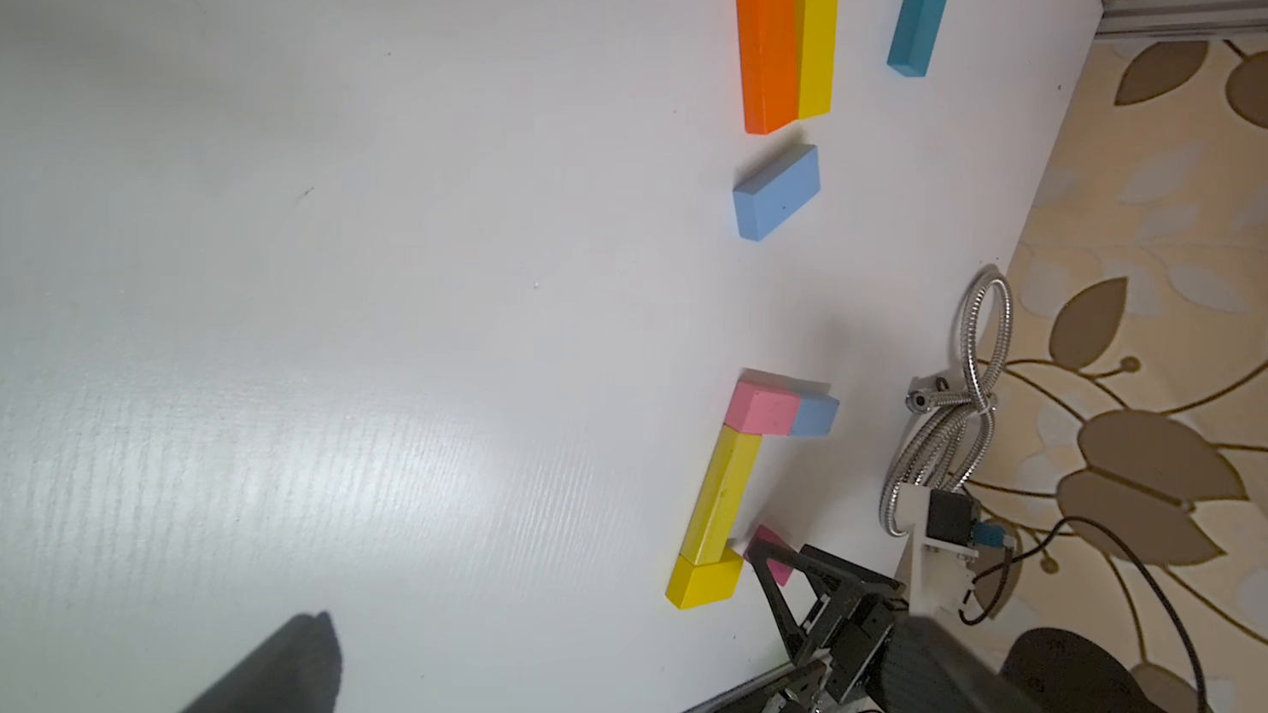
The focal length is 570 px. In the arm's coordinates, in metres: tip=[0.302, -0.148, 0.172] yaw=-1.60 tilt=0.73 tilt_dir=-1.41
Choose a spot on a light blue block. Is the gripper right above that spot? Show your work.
Light blue block: at (817, 411)
Spot straight below the gripper: (327, 357)
Gap right in the picture ≈ 0.313 m
Gap up in the picture ≈ -0.120 m
Picture right, in the arm's axes = (cos(yaw), sin(yaw)) = (cos(-1.60), sin(-1.60)) = (-0.029, -1.000)
Picture up, in the arm's axes = (-sin(yaw), cos(yaw)) = (1.000, -0.029)
Move = gap right × picture right + gap up × picture up = 0.313 × (-0.029, -1.000) + (-0.120) × (1.000, -0.029) = (-0.129, -0.310) m
New position = tip + move = (0.302, -0.148) + (-0.129, -0.310) = (0.173, -0.458) m
Length of the move = √((-0.129)² + (-0.310)²) = 0.336 m
Lined up (within 0.02 m)? 0.336 ≥ 0.02, so no
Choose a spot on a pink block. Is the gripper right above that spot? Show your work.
Pink block: at (761, 406)
Spot straight below the gripper: (327, 357)
Gap right in the picture ≈ 0.244 m
Gap up in the picture ≈ -0.094 m
Picture right, in the arm's axes = (cos(yaw), sin(yaw)) = (cos(-1.60), sin(-1.60)) = (-0.029, -1.000)
Picture up, in the arm's axes = (-sin(yaw), cos(yaw)) = (1.000, -0.029)
Move = gap right × picture right + gap up × picture up = 0.244 × (-0.029, -1.000) + (-0.094) × (1.000, -0.029) = (-0.101, -0.241) m
New position = tip + move = (0.302, -0.148) + (-0.101, -0.241) = (0.201, -0.389) m
Length of the move = √((-0.101)² + (-0.241)²) = 0.261 m
Lined up (within 0.02 m)? 0.261 ≥ 0.02, so no
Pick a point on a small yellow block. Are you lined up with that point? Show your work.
Small yellow block: at (817, 1)
Spot straight below the gripper: (327, 357)
Gap right in the picture ≈ 0.251 m
Gap up in the picture ≈ 0.127 m
Picture right, in the arm's axes = (cos(yaw), sin(yaw)) = (cos(-1.60), sin(-1.60)) = (-0.029, -1.000)
Picture up, in the arm's axes = (-sin(yaw), cos(yaw)) = (1.000, -0.029)
Move = gap right × picture right + gap up × picture up = 0.251 × (-0.029, -1.000) + 0.127 × (1.000, -0.029) = (0.120, -0.255) m
New position = tip + move = (0.302, -0.148) + (0.120, -0.255) = (0.422, -0.403) m
Length of the move = √(0.120² + (-0.255)²) = 0.282 m
Lined up (within 0.02 m)? 0.282 ≥ 0.02, so no
